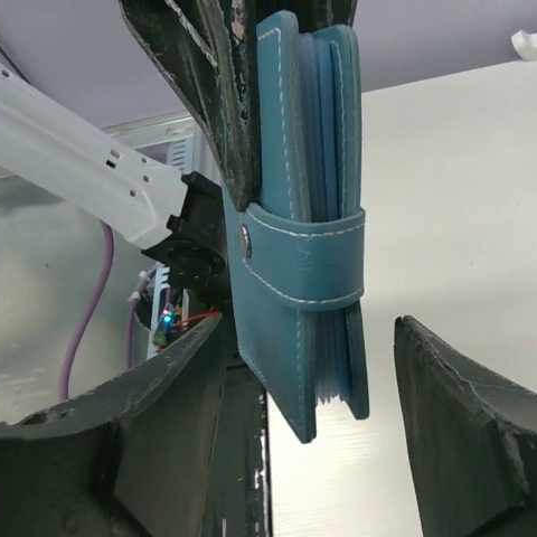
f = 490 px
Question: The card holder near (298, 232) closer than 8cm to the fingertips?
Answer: yes

